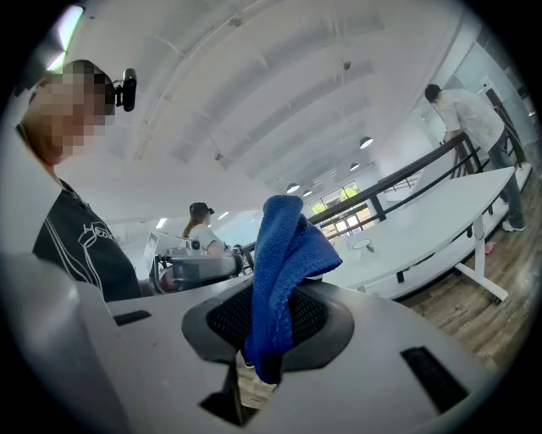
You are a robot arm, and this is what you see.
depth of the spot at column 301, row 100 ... 2.68 metres.
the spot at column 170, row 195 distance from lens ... 2.92 metres.
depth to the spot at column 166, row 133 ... 1.94 metres.
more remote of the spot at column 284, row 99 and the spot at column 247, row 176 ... The spot at column 247, row 176.
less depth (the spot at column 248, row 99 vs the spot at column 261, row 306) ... The spot at column 261, row 306.
